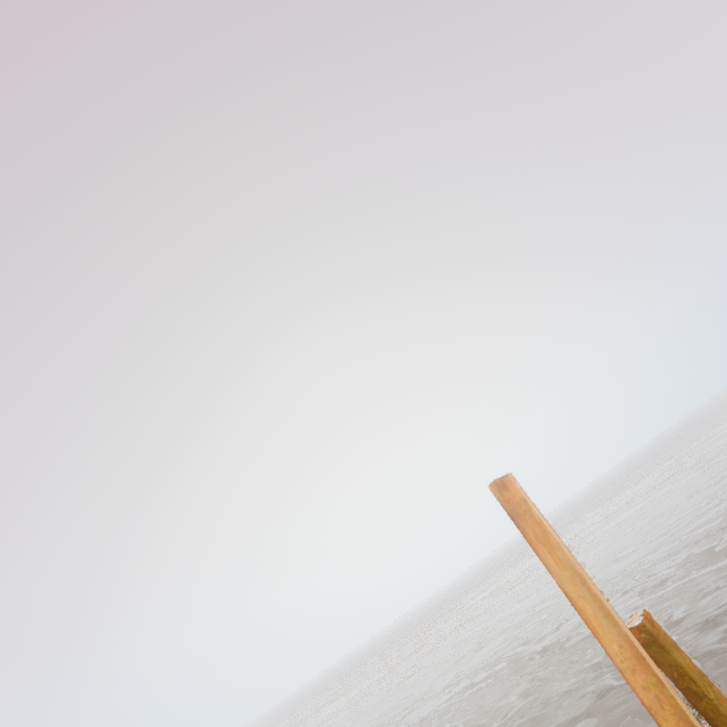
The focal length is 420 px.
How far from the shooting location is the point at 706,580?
18216 millimetres

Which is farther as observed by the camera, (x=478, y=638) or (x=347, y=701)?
(x=347, y=701)

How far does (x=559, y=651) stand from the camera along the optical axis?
71.8 ft

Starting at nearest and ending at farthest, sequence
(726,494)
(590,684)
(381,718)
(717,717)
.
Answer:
(717,717) → (590,684) → (726,494) → (381,718)

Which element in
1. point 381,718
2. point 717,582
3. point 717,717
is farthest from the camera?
point 381,718

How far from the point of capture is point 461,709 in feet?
76.5

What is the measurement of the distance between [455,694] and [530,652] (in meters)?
6.13

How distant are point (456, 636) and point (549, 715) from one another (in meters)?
42.2

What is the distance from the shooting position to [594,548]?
46.1 meters

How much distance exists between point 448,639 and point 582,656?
42.3 metres

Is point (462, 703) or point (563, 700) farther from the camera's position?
point (462, 703)

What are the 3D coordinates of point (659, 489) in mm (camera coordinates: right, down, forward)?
(38994, 16924, 57584)

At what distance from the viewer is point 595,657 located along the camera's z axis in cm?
1801

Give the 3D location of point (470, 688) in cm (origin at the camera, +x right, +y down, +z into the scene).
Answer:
(654, 2013, 2611)

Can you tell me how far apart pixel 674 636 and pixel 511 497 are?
15660mm

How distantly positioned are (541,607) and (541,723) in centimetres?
2208

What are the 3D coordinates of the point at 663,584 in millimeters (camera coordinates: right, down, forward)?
(14621, 10912, 21264)

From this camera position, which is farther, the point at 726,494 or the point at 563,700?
the point at 726,494

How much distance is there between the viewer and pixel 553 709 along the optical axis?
16.0 m

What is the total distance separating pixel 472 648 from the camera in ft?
125

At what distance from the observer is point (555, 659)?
21.1m

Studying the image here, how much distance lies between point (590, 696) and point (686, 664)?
1068 centimetres

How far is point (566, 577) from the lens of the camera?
4836 mm
